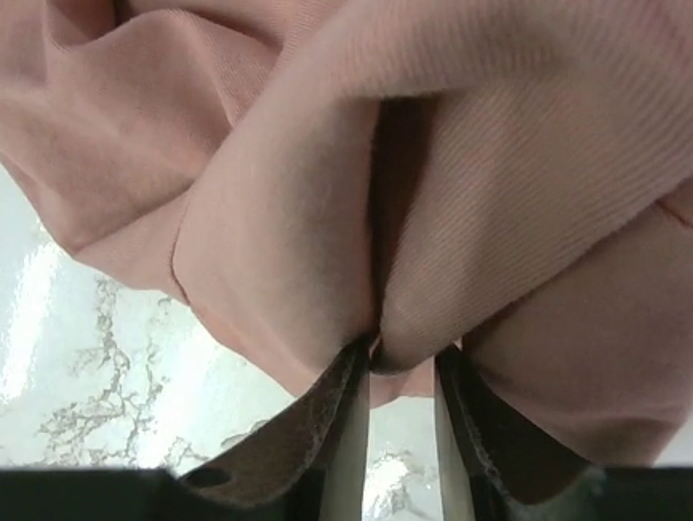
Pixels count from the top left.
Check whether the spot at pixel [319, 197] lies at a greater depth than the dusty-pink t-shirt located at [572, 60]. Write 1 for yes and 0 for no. 1
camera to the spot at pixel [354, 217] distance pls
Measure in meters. about 0.112 m
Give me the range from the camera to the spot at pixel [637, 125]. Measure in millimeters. about 74 mm
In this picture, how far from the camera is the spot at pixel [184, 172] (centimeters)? about 18.2 cm
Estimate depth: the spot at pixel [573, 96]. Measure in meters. about 0.077 m
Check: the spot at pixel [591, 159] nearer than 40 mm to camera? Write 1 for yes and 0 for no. 0
